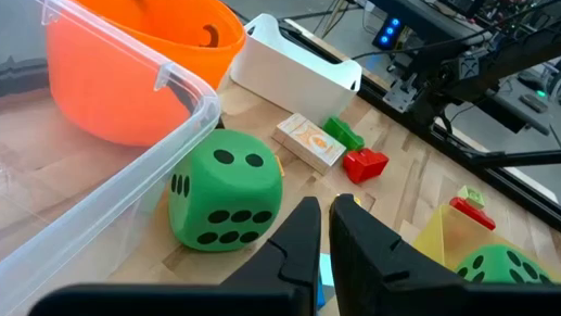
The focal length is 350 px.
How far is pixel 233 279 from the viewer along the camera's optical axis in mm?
61

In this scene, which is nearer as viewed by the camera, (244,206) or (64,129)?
(244,206)

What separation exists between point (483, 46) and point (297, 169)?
397 mm

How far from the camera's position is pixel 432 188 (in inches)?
22.24

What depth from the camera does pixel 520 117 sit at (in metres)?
0.99

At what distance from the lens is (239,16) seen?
3311mm

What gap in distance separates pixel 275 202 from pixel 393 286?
23.9 cm

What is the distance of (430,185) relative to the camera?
0.57 metres

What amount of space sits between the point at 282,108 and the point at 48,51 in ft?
1.08

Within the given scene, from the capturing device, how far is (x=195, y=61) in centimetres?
28.9

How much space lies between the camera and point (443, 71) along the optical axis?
0.63 m

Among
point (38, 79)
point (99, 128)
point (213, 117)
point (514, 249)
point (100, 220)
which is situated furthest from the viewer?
point (514, 249)

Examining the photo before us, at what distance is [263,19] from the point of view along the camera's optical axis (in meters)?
0.59

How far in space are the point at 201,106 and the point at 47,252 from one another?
11.4cm

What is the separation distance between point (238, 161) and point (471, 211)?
386mm

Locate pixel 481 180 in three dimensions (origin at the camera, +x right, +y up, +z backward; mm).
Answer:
(387, -44, -665)

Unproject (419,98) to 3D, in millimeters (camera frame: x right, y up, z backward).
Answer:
(273, 117, -680)

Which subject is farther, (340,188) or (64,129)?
(340,188)

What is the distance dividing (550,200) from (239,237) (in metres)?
0.71

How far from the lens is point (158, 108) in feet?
0.84

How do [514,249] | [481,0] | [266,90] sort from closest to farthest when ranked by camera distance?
[514,249]
[266,90]
[481,0]

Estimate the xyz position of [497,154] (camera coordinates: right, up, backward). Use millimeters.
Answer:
(413, 6, -654)
